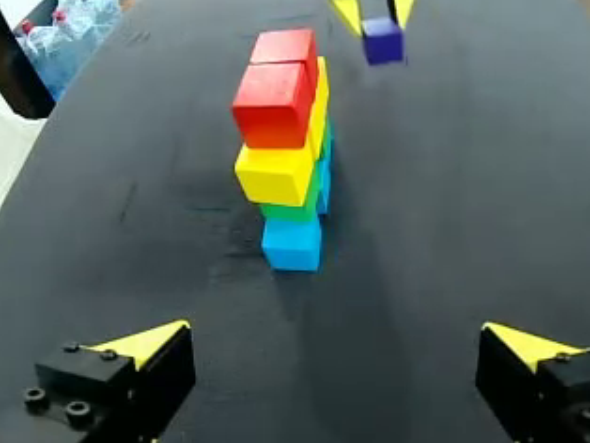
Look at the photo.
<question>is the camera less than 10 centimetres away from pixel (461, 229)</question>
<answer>no</answer>
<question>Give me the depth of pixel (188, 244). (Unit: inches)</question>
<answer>11.1 inches</answer>
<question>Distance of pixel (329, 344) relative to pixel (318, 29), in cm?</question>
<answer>34.0 centimetres</answer>
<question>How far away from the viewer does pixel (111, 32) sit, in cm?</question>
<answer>51.2 centimetres</answer>
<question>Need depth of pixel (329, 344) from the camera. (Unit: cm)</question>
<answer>22.6 centimetres</answer>
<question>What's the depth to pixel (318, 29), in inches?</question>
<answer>16.0 inches</answer>
